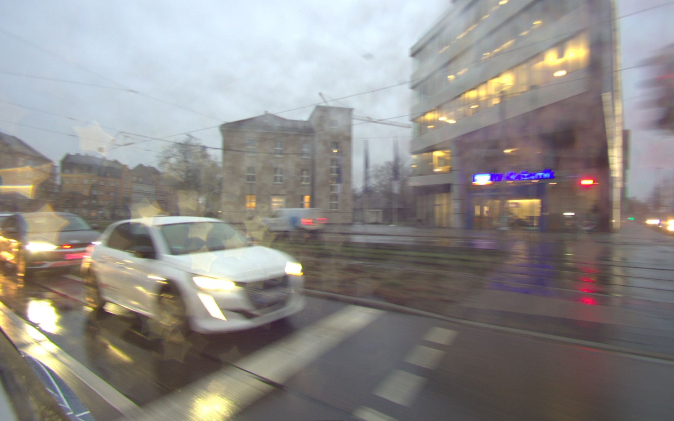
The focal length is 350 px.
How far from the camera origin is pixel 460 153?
109 ft

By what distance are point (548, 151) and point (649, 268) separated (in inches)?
983

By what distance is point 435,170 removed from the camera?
1497 inches

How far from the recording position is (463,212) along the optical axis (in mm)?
33884

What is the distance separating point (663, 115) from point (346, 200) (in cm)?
4306

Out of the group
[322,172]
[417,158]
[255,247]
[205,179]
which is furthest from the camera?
[205,179]

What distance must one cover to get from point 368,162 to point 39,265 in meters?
22.1

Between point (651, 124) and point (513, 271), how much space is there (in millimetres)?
5098

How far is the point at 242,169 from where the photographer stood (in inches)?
1800

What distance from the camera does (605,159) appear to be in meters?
25.4

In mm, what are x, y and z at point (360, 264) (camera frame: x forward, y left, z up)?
(9792, -806, -1503)

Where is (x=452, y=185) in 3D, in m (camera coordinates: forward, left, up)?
(33.68, -11.62, 2.23)

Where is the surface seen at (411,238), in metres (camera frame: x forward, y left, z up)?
(22.26, -5.06, -1.78)

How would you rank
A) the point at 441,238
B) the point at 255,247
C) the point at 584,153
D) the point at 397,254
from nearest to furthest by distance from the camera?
the point at 255,247 < the point at 397,254 < the point at 441,238 < the point at 584,153

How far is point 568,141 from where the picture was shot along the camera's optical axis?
32757mm

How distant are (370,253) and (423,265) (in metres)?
3.80

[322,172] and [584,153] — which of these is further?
[322,172]

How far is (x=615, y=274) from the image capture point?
812cm

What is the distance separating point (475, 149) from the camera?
35.8m

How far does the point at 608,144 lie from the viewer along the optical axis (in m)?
25.1

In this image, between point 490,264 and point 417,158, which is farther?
point 417,158

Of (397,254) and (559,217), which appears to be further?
(559,217)

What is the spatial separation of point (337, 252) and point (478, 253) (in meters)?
5.31
